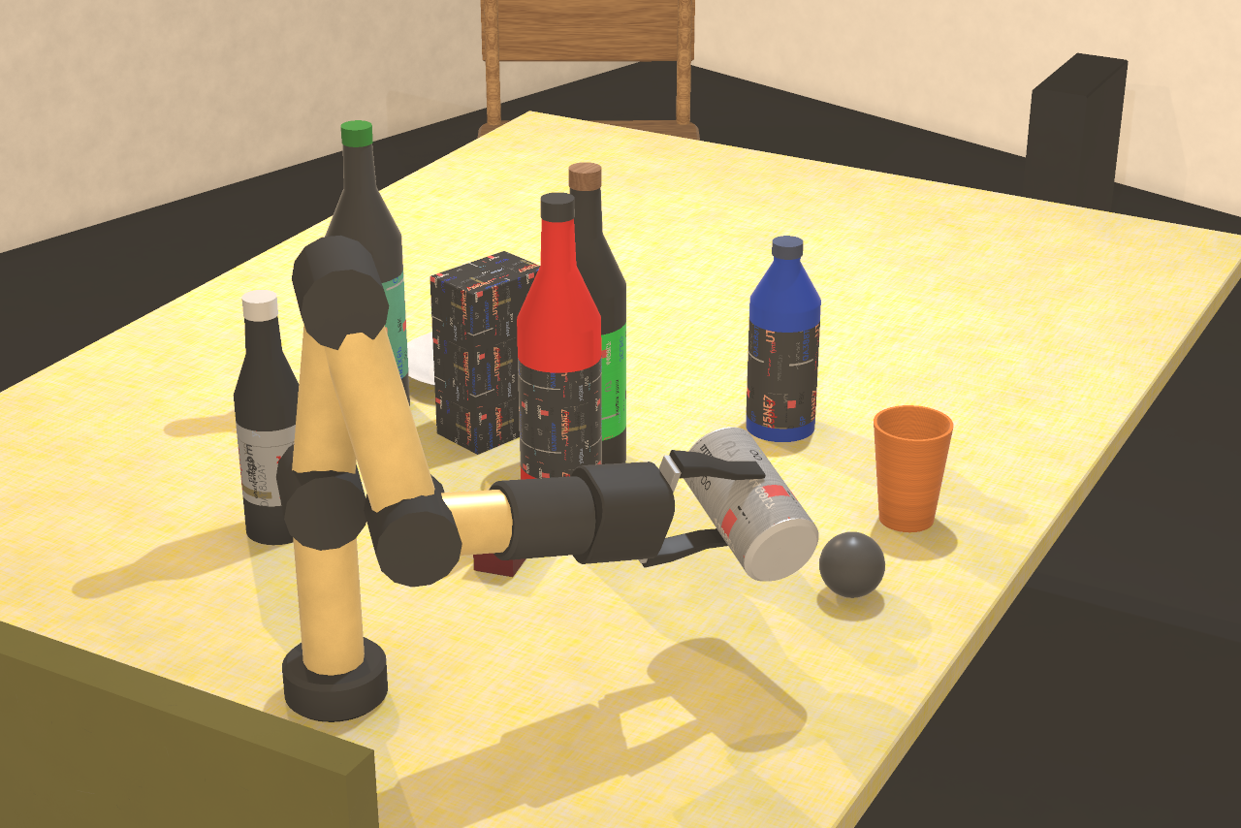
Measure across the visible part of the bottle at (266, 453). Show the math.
True span ~ 23.7 cm
Opposite edges: (266, 290), (266, 544)
Span in the image = 544 - 290 = 254 px
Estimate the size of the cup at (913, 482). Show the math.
True span ~ 11.6 cm
Opposite edges: (913, 405), (913, 531)
Span in the image = 531 - 405 = 126 px
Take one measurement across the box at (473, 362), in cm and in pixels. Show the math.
True span ~ 18.9 cm
Opposite edges: (463, 447), (486, 257)
Span in the image = sqrt((486 - 463)**2 + (447 - 257)**2) = 191 px
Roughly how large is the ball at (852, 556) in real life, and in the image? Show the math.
True span ~ 5.6 cm
Opposite edges: (852, 531), (852, 597)
Span in the image = 597 - 531 = 66 px
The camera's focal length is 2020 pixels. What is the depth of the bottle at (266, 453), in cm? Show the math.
Distance from the camera = focal length * true span / span in the image = 2020 * 23.7 / 254 = 188.5 cm
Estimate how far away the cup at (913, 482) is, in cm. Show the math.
Distance from the camera = focal length * true span / span in the image = 2020 * 11.6 / 126 = 186.0 cm
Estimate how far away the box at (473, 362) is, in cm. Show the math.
Distance from the camera = focal length * true span / span in the image = 2020 * 18.9 / 191 = 199.9 cm
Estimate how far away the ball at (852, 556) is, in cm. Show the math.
Distance from the camera = focal length * true span / span in the image = 2020 * 5.6 / 66 = 171.4 cm
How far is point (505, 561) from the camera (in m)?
1.770
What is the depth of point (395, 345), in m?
2.023
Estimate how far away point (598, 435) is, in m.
1.856
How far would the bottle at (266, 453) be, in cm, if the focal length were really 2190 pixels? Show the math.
Distance from the camera = focal length * true span / span in the image = 2190 * 23.7 / 254 = 204.3 cm
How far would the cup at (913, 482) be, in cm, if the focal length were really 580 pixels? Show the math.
Distance from the camera = focal length * true span / span in the image = 580 * 11.6 / 126 = 53.4 cm
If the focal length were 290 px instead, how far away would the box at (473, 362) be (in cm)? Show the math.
Distance from the camera = focal length * true span / span in the image = 290 * 18.9 / 191 = 28.7 cm
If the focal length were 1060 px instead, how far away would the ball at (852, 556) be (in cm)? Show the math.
Distance from the camera = focal length * true span / span in the image = 1060 * 5.6 / 66 = 89.9 cm
